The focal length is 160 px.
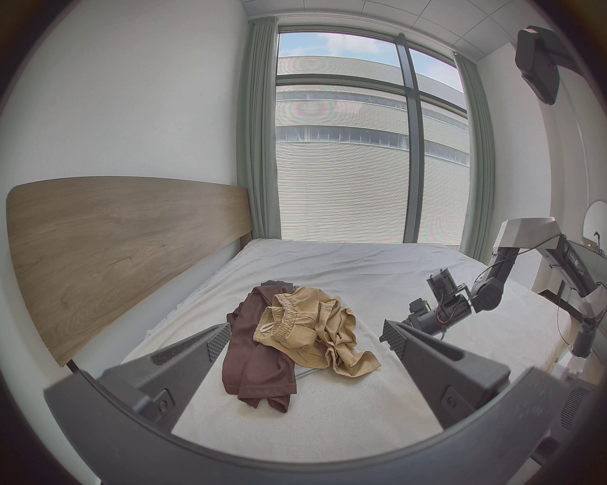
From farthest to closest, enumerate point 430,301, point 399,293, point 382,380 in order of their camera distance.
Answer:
1. point 399,293
2. point 430,301
3. point 382,380

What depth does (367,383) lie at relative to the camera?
290 millimetres

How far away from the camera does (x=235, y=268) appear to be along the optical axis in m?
0.852

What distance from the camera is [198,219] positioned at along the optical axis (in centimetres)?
71.9

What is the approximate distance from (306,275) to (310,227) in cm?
81.8

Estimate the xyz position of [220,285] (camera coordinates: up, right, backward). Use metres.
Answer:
(-0.191, -0.371, -0.675)

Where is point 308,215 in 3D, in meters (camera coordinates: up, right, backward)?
(0.263, 0.046, -1.539)

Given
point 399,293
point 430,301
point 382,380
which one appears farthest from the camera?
point 399,293

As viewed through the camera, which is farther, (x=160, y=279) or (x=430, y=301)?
(x=430, y=301)

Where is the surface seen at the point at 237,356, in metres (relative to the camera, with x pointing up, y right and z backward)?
(-0.268, -0.155, -0.322)

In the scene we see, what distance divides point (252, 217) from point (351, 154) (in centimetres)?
109.7

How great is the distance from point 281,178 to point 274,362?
56.76 inches

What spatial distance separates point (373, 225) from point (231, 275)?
53.83 inches

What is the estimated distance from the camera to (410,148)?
135.1 cm

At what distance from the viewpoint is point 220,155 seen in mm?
1002

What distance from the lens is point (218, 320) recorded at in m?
0.474

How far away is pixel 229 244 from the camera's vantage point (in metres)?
1.025

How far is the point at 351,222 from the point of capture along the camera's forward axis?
5.113 feet

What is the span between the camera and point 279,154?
4.623 feet

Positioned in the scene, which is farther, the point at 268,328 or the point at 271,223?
the point at 271,223

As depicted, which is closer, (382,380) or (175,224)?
(382,380)

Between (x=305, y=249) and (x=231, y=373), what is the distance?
1.018 m

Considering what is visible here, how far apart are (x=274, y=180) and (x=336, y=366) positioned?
4.442ft
